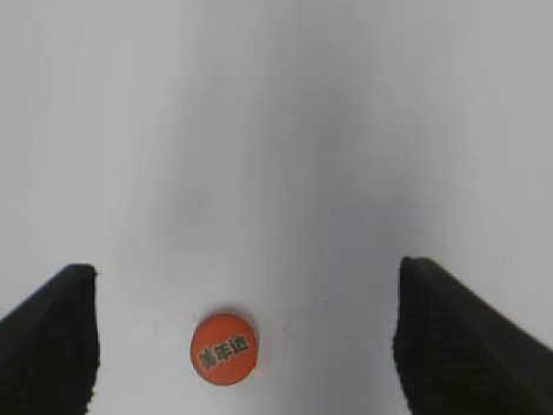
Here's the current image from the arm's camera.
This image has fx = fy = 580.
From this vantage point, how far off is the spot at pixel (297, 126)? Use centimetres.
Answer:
It's 26.3 cm away.
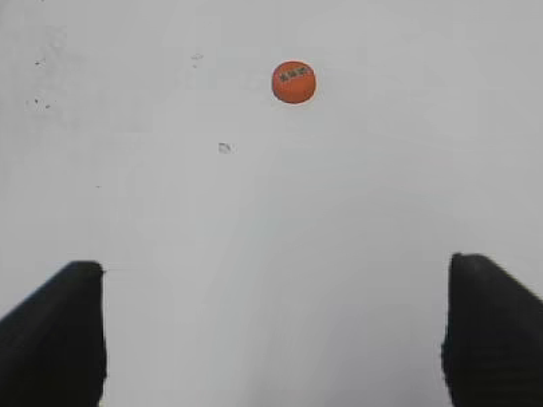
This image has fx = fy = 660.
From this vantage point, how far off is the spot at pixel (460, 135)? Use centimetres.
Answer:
It's 41.5 cm away.
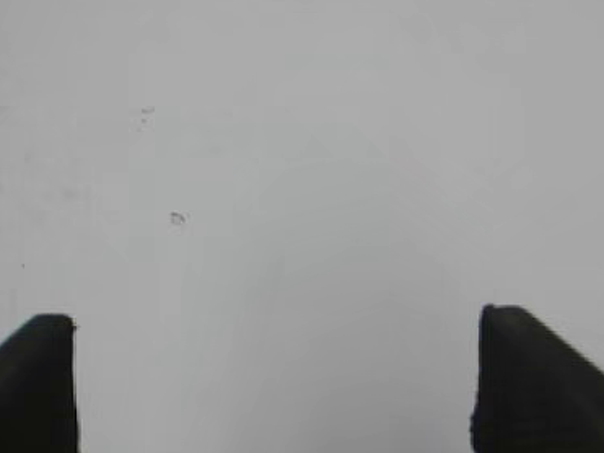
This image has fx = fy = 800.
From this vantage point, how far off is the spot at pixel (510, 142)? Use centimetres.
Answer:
It's 46.2 cm away.
